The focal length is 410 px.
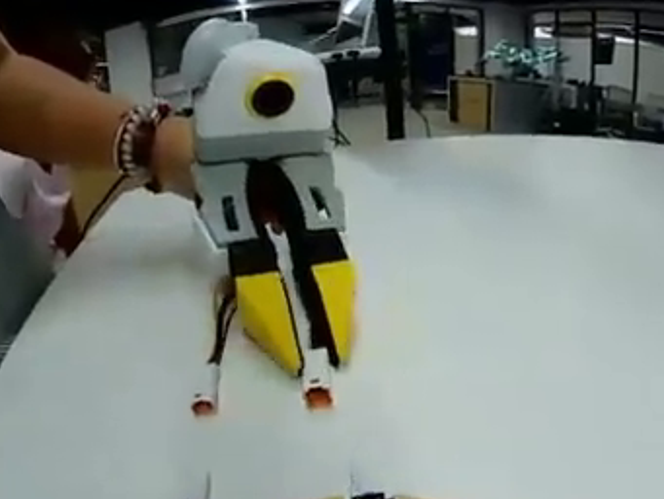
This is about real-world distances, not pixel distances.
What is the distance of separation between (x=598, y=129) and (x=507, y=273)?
4.80 m

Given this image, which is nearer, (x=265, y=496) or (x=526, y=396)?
(x=265, y=496)

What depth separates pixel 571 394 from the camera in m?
0.14

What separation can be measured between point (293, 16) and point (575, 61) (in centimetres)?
370.9

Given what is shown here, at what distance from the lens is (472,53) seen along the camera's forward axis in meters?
5.06

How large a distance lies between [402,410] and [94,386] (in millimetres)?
156

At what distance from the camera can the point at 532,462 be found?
0.12m

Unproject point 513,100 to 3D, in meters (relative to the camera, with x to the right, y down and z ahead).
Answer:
(1.960, -1.739, 4.095)

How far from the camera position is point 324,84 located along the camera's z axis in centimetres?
20.8

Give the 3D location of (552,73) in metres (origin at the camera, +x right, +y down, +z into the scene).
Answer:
(2.651, -2.327, 4.303)

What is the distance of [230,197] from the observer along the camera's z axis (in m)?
0.22

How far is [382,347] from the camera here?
0.19 m

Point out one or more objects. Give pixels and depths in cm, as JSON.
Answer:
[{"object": "table", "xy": [655, 353], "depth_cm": 15.7}]

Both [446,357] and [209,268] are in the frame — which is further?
[209,268]

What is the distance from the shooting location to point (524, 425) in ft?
0.44

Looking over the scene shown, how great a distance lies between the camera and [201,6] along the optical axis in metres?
4.84

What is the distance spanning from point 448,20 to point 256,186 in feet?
19.31

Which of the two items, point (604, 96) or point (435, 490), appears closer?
point (435, 490)
